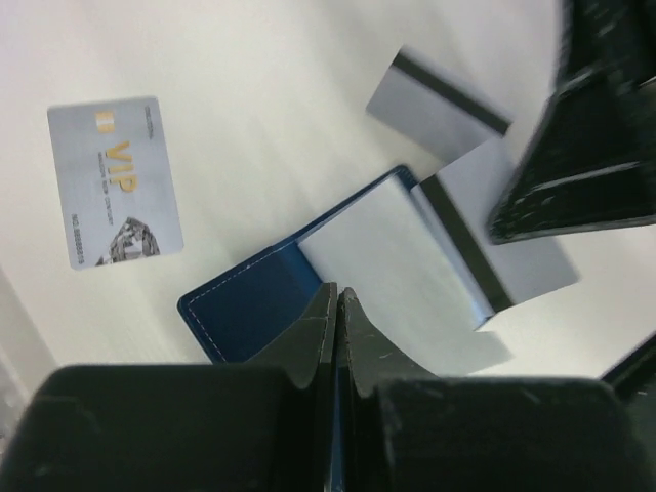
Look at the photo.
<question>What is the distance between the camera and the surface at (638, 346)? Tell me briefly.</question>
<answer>Its depth is about 25.2 centimeters.</answer>
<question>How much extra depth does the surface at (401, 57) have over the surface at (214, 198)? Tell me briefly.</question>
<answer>3.3 centimeters, approximately.</answer>
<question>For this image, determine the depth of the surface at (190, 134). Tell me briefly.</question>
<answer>Close to 21.5 centimeters.</answer>
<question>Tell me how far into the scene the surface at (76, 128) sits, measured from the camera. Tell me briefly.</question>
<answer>20.4 centimeters.</answer>
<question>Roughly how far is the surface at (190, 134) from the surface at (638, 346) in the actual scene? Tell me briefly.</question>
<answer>I get 30.1 centimeters.</answer>
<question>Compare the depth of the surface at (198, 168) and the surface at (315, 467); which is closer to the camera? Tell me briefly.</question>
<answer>It looks like the surface at (315, 467) is nearer.</answer>
